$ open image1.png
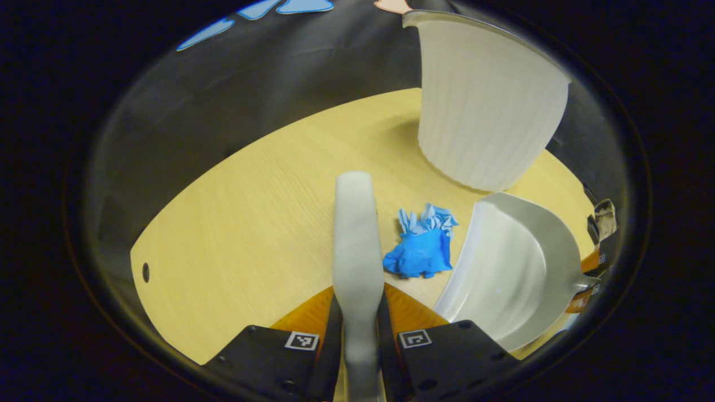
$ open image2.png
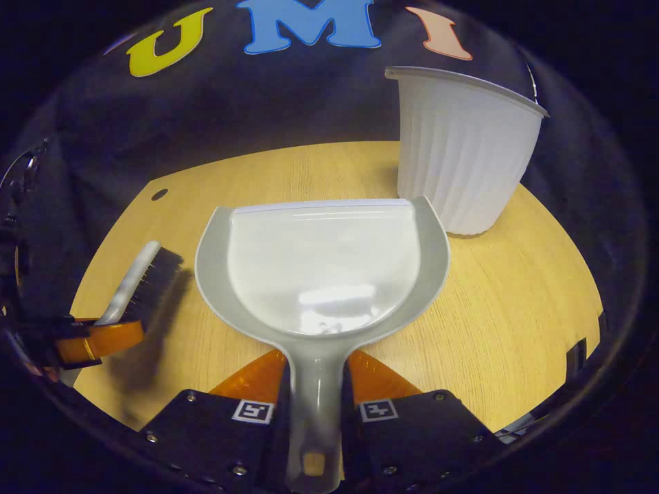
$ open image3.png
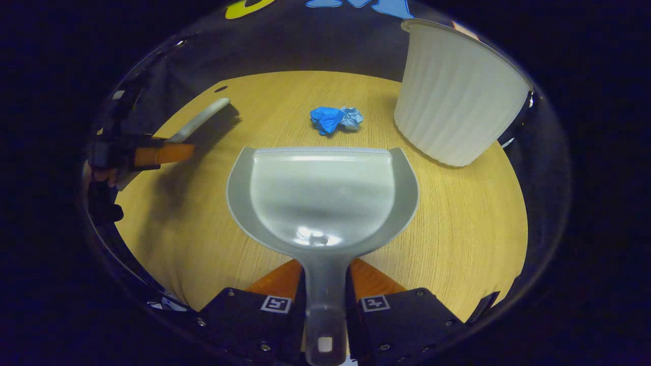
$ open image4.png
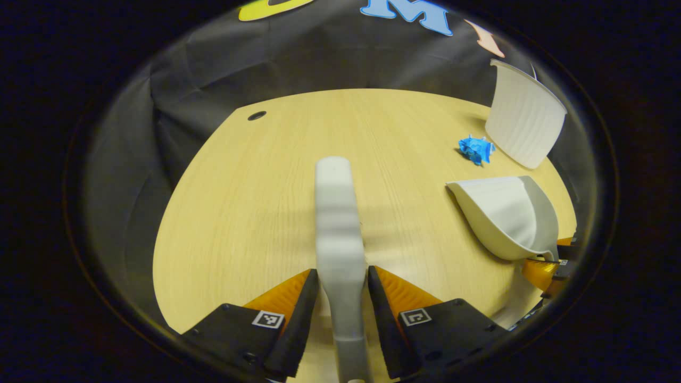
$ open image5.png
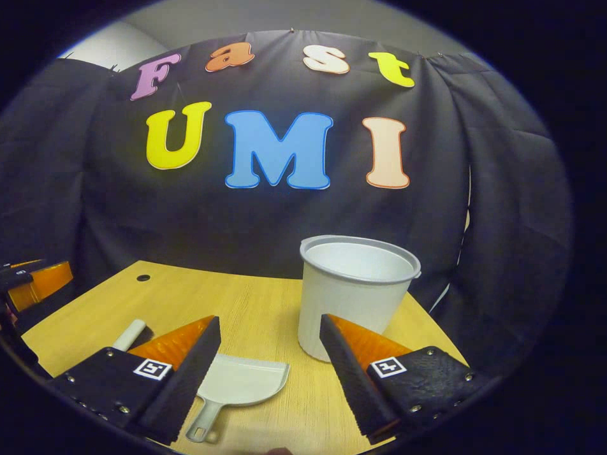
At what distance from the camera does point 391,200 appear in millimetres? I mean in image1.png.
231 millimetres
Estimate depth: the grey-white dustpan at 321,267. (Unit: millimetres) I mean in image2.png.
169 millimetres
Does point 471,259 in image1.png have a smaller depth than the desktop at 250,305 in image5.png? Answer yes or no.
yes
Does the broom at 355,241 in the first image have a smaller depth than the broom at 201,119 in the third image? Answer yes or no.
yes
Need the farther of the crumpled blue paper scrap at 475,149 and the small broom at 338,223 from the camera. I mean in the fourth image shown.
the crumpled blue paper scrap
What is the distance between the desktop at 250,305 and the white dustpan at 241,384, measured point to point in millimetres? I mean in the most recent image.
254 millimetres
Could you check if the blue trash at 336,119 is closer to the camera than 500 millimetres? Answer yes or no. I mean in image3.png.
yes
